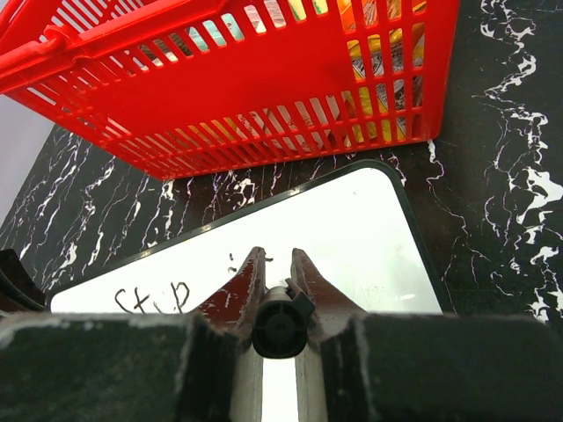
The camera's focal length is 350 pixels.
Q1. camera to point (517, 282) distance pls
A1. About 11 in.

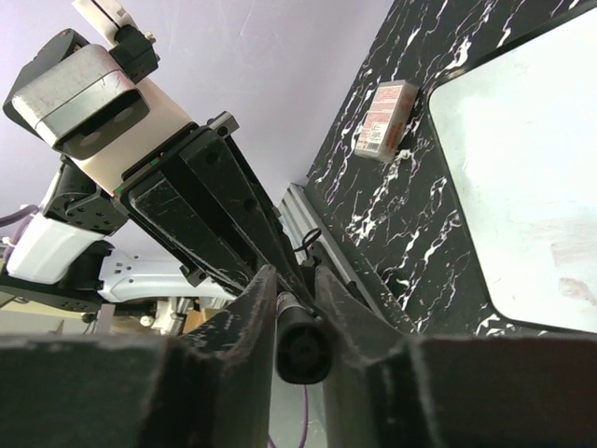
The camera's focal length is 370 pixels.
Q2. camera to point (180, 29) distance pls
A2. About 23 in.

